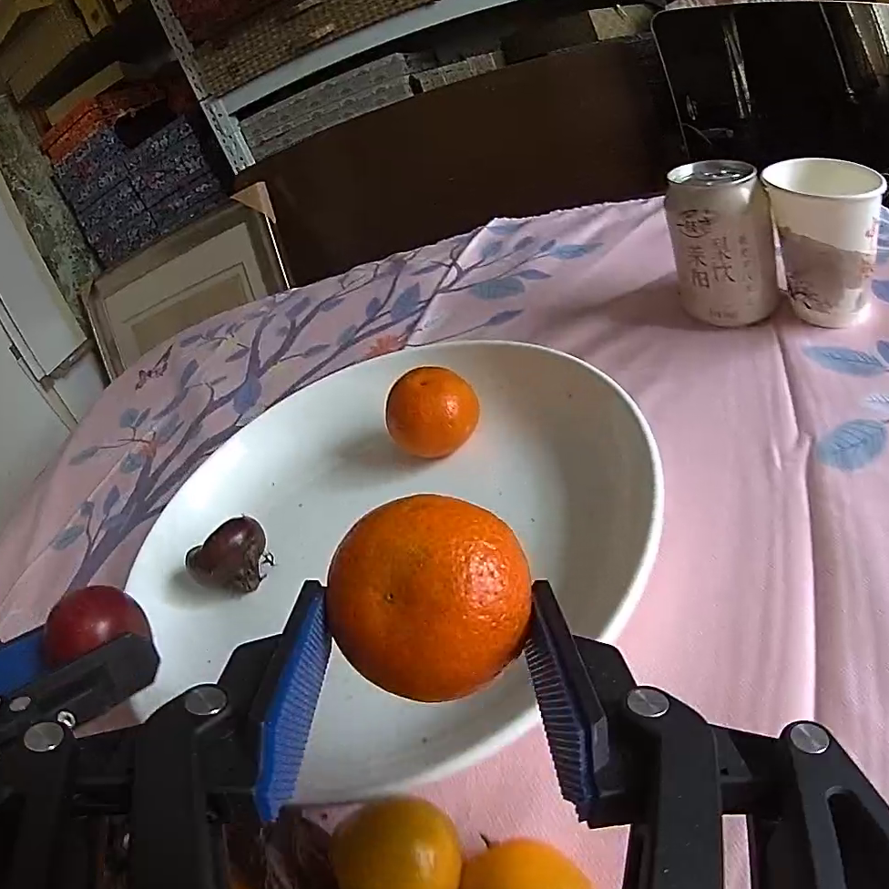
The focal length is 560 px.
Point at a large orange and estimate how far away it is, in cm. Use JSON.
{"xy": [427, 599], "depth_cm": 10.7}
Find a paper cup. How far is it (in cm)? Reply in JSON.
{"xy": [822, 200], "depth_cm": 20.5}
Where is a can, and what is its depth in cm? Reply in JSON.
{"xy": [716, 205], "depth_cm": 25.0}
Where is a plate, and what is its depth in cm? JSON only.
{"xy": [559, 455], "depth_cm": 25.4}
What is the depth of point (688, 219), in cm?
26.5
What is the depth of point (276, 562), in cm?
27.3
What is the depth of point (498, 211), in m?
1.047
